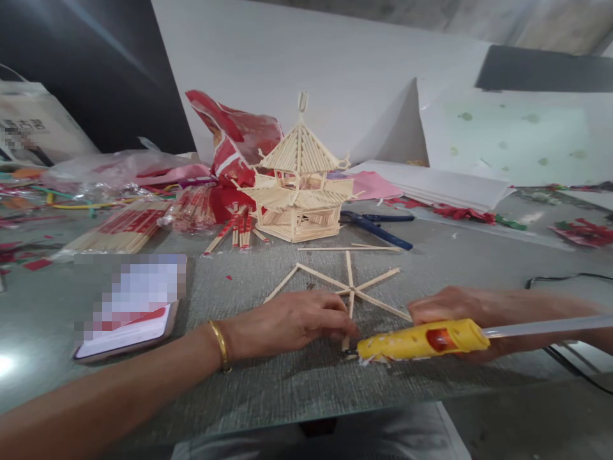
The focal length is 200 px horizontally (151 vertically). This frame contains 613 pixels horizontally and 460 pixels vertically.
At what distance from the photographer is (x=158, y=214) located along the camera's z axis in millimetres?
429

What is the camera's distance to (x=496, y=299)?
16.2cm

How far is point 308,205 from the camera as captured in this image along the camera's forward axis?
0.316 meters

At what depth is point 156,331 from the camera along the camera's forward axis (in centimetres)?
22.4

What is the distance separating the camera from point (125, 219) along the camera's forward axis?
405mm

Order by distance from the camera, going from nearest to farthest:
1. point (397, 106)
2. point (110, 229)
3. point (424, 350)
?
point (424, 350), point (110, 229), point (397, 106)

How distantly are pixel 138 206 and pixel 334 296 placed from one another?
1.583 feet

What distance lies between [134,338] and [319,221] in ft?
1.137

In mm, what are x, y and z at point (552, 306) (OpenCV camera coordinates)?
(196, 81, 152)

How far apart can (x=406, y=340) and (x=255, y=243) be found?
0.969 ft

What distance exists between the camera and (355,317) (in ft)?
0.815

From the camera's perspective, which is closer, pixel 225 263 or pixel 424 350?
pixel 424 350

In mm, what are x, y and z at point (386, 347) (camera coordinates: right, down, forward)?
(67, 130, 167)

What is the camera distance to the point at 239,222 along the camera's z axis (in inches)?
17.18

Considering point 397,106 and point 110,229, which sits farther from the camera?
point 397,106

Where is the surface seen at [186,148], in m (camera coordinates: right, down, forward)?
(-0.453, -0.411, 0.781)

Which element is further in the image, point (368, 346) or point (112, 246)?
point (112, 246)

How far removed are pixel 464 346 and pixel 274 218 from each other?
38.5 centimetres

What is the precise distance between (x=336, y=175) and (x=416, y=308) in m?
0.710

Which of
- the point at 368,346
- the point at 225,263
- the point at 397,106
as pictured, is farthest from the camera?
the point at 397,106

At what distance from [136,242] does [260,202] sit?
231mm

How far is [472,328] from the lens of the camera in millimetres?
135

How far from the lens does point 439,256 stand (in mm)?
359
